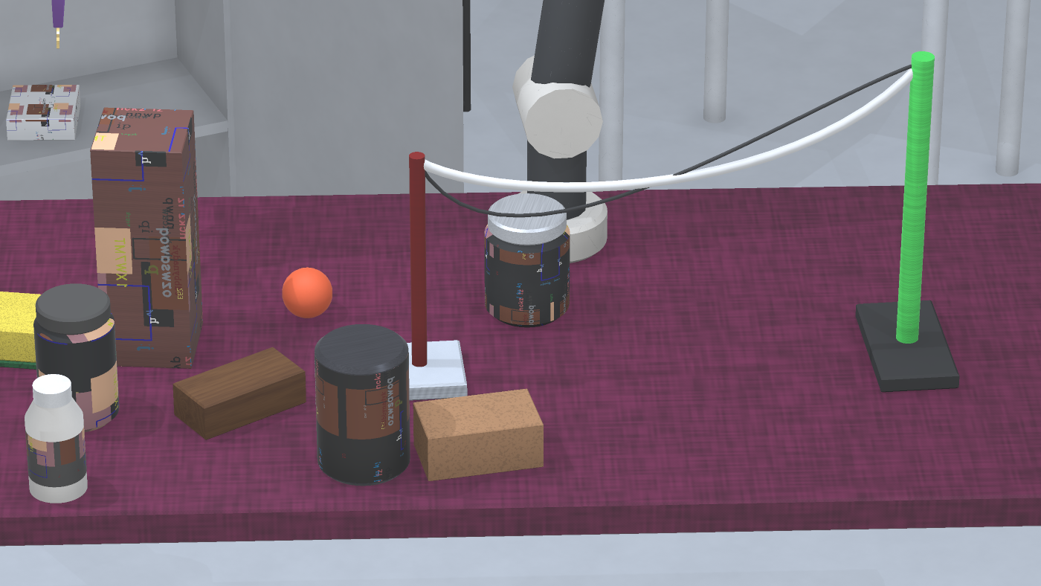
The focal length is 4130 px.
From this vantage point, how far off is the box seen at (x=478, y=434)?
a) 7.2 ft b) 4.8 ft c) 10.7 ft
c) 10.7 ft
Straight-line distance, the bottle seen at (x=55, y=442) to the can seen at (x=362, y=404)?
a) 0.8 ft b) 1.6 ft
a) 0.8 ft
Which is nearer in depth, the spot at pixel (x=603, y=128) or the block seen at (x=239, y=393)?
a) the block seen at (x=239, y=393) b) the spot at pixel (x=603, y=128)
a) the block seen at (x=239, y=393)
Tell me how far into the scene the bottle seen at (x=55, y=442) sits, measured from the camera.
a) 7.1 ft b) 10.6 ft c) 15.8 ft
b) 10.6 ft
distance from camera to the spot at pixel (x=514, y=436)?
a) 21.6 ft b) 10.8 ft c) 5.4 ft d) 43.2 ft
b) 10.8 ft
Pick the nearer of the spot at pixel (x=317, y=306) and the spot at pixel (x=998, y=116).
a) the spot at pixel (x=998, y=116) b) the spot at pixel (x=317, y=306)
b) the spot at pixel (x=317, y=306)
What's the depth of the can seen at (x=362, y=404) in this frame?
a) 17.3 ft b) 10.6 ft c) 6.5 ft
b) 10.6 ft
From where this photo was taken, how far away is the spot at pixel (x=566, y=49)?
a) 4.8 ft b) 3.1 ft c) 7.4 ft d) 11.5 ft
d) 11.5 ft
